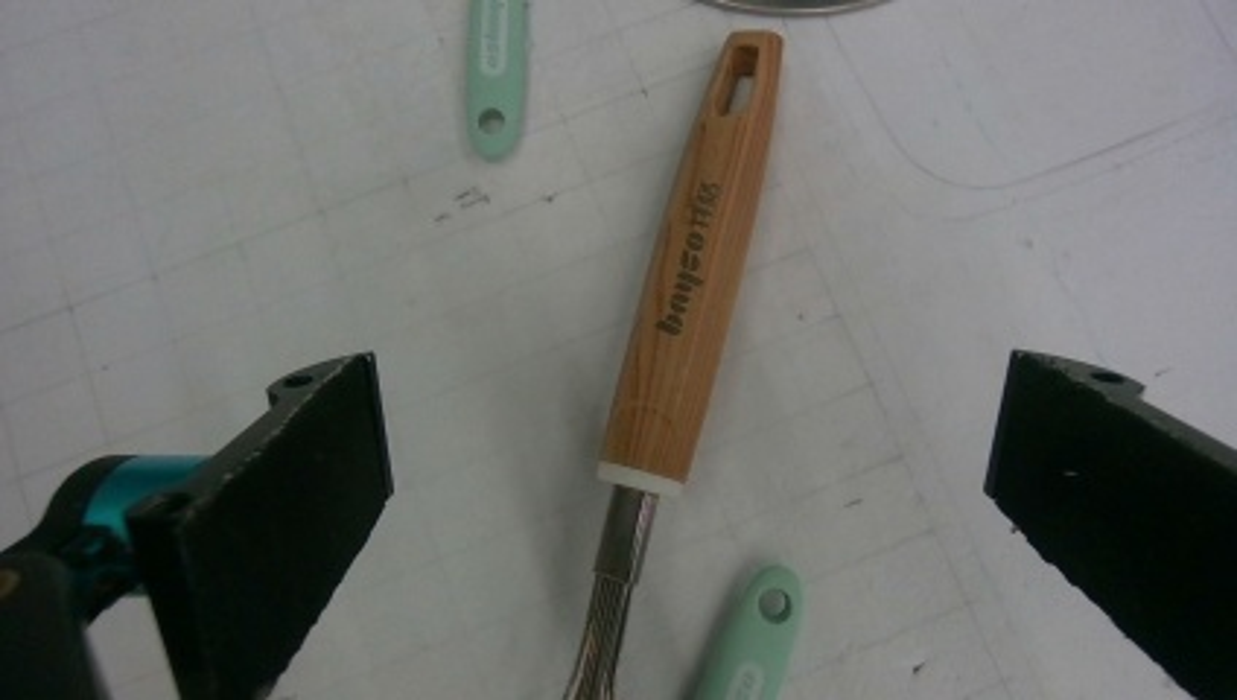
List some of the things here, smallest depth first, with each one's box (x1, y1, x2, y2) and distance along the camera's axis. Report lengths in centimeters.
1. whisk with wooden handle: [566, 32, 782, 700], 14.6 cm
2. mint green handled utensil: [694, 566, 802, 700], 14.8 cm
3. mint green handled utensil: [467, 0, 528, 160], 17.0 cm

